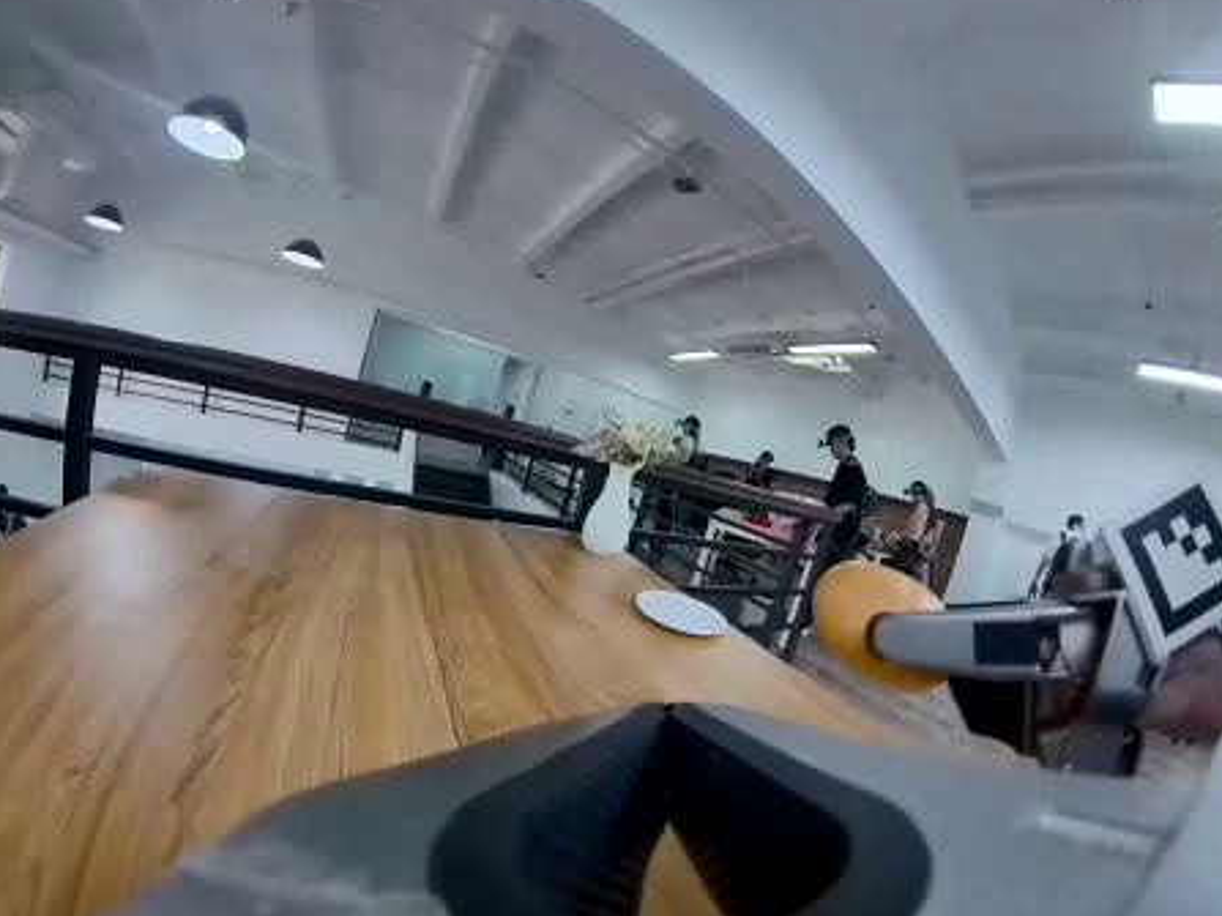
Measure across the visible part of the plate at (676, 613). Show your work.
Actual size ~ 15.1 cm
Edge pixels: (637, 596), (723, 630)
Size in the image = sqrt((723 - 637)**2 + (630 - 596)**2) = 92 px
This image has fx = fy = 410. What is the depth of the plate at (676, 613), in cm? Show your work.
Distance from the camera = focal length * actual size / size in the image = 410 * 15.1 / 92 = 67.3 cm
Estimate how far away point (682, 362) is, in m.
6.216
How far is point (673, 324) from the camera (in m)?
5.789
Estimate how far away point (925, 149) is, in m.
1.762
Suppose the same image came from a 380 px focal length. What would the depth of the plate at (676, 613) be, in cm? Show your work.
Distance from the camera = focal length * actual size / size in the image = 380 * 15.1 / 92 = 62.4 cm
